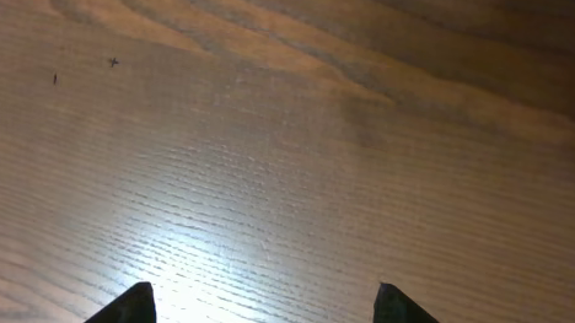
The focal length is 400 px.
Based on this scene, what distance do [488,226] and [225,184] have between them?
14.7 centimetres

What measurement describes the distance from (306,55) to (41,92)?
16.0 centimetres

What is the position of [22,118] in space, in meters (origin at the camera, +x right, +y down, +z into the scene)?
(-0.161, -0.026, 0.233)

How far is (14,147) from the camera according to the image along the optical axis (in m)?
0.234

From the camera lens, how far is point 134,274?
0.234 metres

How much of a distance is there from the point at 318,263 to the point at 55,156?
0.556ft

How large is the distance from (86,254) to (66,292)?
1.11 inches

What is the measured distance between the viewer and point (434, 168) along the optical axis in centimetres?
22.3

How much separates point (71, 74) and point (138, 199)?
8.4 centimetres

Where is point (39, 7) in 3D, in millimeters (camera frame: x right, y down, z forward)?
(-147, -91, 229)

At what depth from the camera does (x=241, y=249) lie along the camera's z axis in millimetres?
230

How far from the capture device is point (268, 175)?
22.7 centimetres

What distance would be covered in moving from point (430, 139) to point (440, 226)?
0.159 ft

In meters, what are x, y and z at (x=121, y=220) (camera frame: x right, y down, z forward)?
(-0.100, 0.035, 0.233)

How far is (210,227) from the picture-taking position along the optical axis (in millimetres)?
230

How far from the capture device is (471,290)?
22.5 centimetres

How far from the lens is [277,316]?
0.757 ft

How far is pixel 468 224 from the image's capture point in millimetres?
223
